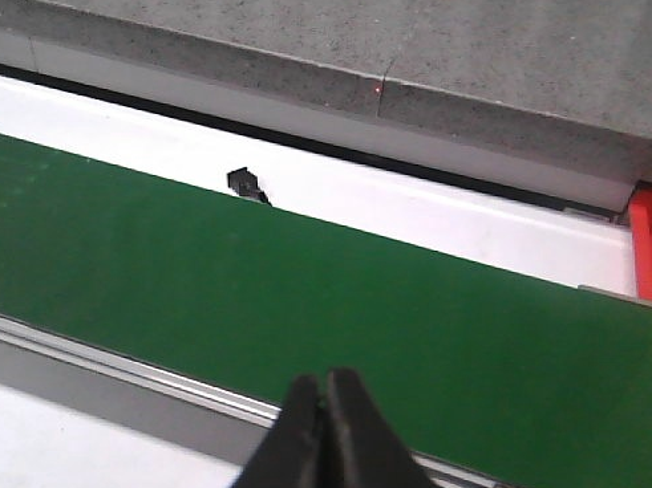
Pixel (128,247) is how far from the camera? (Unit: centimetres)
Close to 40.8 centimetres.
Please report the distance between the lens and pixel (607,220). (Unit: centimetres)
Roughly 58.8 centimetres from the viewpoint.
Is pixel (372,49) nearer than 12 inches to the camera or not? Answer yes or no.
No
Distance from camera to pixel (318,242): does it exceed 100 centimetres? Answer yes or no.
No
